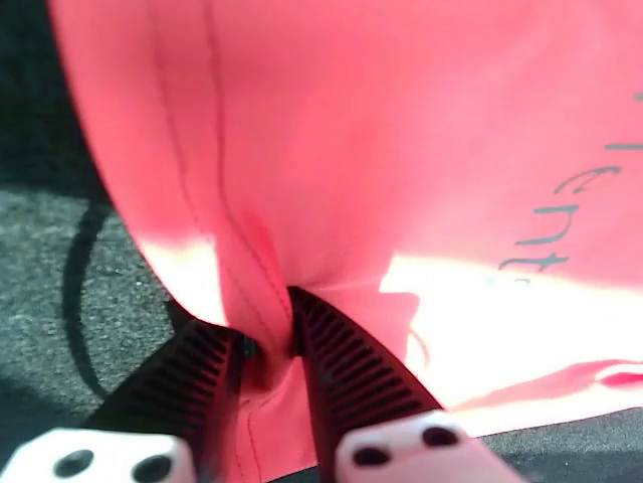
What distance is there between the thin dark curve @ (x=72, y=292) and the red shirt @ (x=402, y=152)?
A. 2 inches
B. 3 inches

B. 3 inches

Estimate depth: the spot at pixel (x=417, y=46).
A. 1 inch
B. 4 inches
C. 2 inches

B. 4 inches

distance from the spot at pixel (x=438, y=426) to the spot at pixel (x=199, y=369)?
A. 2 inches
B. 4 inches

A. 2 inches

Can you tell me which is farther away, the spot at pixel (x=438, y=426) or the thin dark curve @ (x=72, y=292)?
A. the thin dark curve @ (x=72, y=292)
B. the spot at pixel (x=438, y=426)

A. the thin dark curve @ (x=72, y=292)

